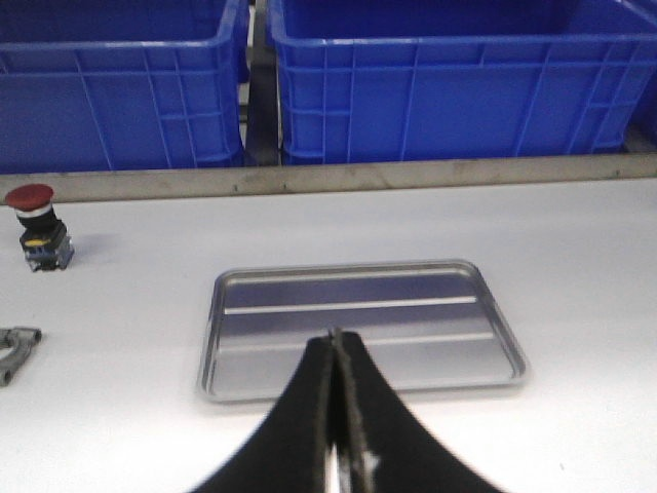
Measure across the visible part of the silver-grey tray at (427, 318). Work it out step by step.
Actual size: about 23.6 cm
Edge pixels: (207, 337), (503, 319)
Size in pixels = sqrt((503 - 207)^2 + (337 - 319)^2) = 297 px
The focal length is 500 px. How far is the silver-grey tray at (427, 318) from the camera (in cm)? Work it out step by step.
Depth = focal length * actual size / size in pixels = 500 * 23.6 / 297 = 39.7 cm
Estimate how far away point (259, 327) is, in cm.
41.0
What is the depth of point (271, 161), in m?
0.595
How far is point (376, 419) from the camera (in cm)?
7.8
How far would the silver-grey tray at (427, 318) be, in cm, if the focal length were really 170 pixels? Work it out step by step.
Depth = focal length * actual size / size in pixels = 170 * 23.6 / 297 = 13.5 cm
